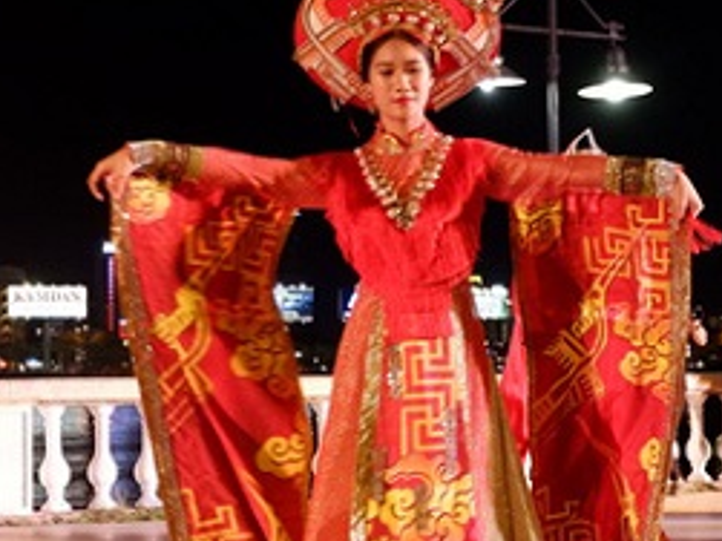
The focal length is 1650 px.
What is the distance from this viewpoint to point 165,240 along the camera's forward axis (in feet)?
15.2

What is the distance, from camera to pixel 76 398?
11.3 metres

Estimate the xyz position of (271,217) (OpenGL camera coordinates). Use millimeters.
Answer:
(-257, 154, -4789)

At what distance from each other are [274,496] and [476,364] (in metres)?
0.67

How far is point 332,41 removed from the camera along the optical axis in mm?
4600

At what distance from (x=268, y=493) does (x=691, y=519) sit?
256 inches

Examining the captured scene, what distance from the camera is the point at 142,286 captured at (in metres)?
4.59

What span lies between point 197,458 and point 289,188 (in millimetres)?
796

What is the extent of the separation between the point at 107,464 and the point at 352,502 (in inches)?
289

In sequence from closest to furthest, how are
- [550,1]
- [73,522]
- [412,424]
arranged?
[412,424], [73,522], [550,1]

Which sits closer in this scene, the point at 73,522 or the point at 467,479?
the point at 467,479

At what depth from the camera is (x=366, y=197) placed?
14.8 ft

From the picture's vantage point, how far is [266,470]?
460 centimetres

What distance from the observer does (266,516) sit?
4560 mm

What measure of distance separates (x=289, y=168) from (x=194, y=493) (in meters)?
0.94

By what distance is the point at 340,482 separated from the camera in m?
4.42

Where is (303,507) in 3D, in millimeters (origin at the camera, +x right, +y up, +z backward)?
(-160, -662, -4594)

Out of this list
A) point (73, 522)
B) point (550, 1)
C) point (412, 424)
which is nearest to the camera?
point (412, 424)

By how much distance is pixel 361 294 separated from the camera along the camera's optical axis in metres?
4.61

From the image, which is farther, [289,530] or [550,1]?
[550,1]

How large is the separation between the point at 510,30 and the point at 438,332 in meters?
8.87

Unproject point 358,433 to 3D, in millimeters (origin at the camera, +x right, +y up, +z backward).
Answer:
(-7, -439, -4448)

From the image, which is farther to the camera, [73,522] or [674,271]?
[73,522]
